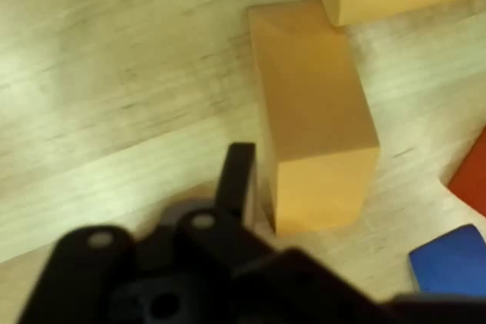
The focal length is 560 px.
Input: i need the depth for the blue block at column 451, row 263
Give it in cm.
Output: 26.2 centimeters
Input: i need the depth for the smooth orange rectangular block at column 319, row 146
Give it in cm.
Output: 19.5 centimeters
Input: Is the smooth orange rectangular block at column 319, row 146 more than 6 centimeters wide, edge to edge? (yes/no)
Output: No
Input: Determine the distance from the blue block at column 451, row 263 to the smooth orange rectangular block at column 319, row 146. Give it in cm.
Output: 10.9 centimeters
Input: What's the overall length of the smooth orange rectangular block at column 319, row 146? Give it in cm.
Output: 9.9 centimeters
